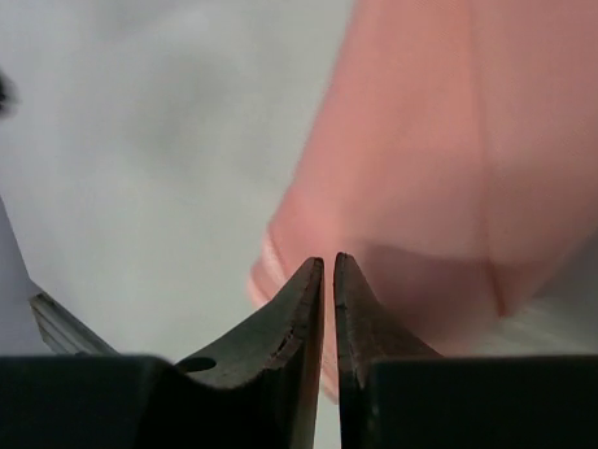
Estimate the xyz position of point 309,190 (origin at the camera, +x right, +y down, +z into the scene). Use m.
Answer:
(0.004, -0.013, 0.188)

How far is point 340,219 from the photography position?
17.6 centimetres

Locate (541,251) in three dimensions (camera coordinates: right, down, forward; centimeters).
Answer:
(6.1, 0.7, 12.3)

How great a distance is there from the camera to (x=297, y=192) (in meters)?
0.197

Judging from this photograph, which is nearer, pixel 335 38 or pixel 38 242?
pixel 335 38

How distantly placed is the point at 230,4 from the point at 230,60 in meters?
0.022

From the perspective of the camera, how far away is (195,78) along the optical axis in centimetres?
23.8

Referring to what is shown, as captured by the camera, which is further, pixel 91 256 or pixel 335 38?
pixel 91 256

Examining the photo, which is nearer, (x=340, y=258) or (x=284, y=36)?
(x=340, y=258)

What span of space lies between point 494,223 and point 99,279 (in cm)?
38.6

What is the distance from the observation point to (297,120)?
0.193 m

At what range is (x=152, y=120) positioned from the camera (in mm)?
284

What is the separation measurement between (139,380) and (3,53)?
0.518m

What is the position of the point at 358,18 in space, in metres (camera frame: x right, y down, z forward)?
(0.018, -0.062, 0.151)

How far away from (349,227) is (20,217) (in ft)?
1.829

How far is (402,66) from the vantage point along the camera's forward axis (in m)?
0.137

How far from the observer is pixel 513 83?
115 millimetres

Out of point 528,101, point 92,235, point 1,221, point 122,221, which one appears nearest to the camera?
point 528,101

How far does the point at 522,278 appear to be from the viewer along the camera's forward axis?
0.130m

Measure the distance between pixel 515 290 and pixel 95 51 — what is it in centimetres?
28.1

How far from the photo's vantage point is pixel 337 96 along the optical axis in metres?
0.165

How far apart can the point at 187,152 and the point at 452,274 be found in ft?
0.545

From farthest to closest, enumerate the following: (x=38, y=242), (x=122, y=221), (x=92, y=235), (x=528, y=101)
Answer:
(x=38, y=242) → (x=92, y=235) → (x=122, y=221) → (x=528, y=101)
